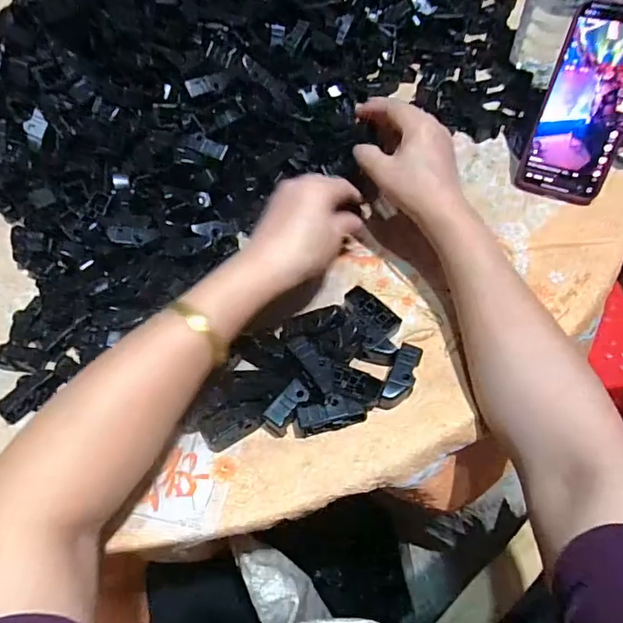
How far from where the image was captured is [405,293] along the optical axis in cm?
41.5

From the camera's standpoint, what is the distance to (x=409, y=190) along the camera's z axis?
0.37 meters

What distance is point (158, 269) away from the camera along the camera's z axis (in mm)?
406

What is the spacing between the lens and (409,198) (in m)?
0.37

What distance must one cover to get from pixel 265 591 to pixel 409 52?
1.984 feet

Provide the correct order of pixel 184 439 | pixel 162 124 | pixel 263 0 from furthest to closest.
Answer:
1. pixel 263 0
2. pixel 162 124
3. pixel 184 439

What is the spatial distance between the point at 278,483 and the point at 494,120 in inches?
16.85

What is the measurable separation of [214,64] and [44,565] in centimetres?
42.4

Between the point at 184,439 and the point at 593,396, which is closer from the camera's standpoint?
the point at 593,396

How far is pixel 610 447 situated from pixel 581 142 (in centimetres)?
27.7

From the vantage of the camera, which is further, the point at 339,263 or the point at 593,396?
the point at 339,263

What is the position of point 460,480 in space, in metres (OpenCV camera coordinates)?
(0.140, 0.159, 0.448)

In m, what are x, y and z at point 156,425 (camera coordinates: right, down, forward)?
(-0.095, 0.070, 0.299)

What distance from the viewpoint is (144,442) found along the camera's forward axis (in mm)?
294

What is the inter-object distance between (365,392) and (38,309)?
0.28m

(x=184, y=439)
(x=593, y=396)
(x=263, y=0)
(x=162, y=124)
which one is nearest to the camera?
(x=593, y=396)

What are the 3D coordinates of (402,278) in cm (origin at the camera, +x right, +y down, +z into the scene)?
(8.1, -2.9, 42.3)

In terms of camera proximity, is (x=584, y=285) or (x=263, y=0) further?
(x=263, y=0)

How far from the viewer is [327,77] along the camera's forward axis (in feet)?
1.74

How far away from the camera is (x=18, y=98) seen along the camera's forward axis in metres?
0.48

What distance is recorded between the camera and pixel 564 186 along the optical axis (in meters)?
0.44

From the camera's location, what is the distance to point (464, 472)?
0.45 meters

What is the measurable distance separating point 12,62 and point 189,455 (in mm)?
412
